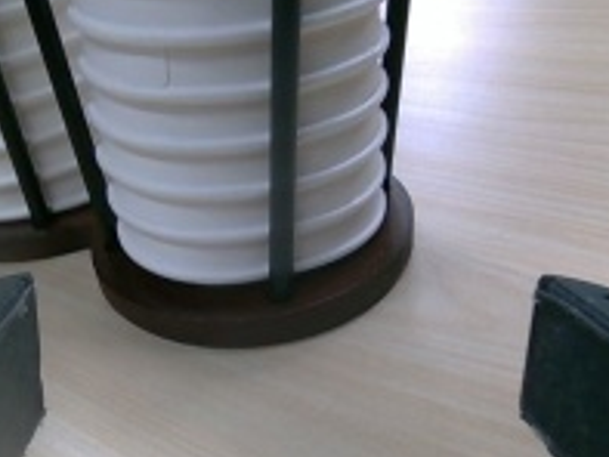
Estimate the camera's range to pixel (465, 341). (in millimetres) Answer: 189 mm
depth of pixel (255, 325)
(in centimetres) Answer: 18.6 cm
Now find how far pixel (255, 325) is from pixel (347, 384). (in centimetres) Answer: 3.0 cm
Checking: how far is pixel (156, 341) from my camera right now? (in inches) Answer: 7.7 in
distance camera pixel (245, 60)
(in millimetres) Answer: 157 mm
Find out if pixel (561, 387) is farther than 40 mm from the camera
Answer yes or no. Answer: yes
